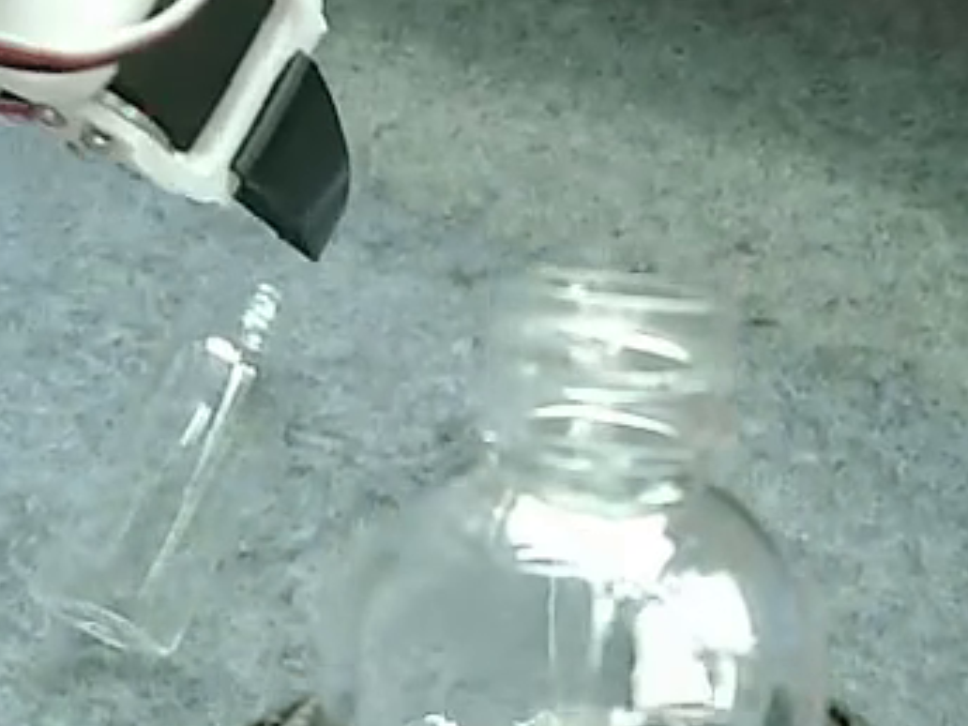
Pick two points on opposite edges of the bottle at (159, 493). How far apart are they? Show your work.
Real size ≈ 12.2 cm
Endpoints: (92, 634), (260, 284)
Apparent size = √((260 − 92)² + (634 − 284)²) = 388 px
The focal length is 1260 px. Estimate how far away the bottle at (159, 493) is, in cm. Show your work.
Depth = focal length × real size / apparent size = 1260 × 12.2 / 388 = 39.6 cm
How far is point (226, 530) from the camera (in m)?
0.374
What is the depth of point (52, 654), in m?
0.361
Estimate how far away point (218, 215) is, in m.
0.420
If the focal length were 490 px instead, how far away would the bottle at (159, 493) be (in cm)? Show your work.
Depth = focal length × real size / apparent size = 490 × 12.2 / 388 = 15.4 cm
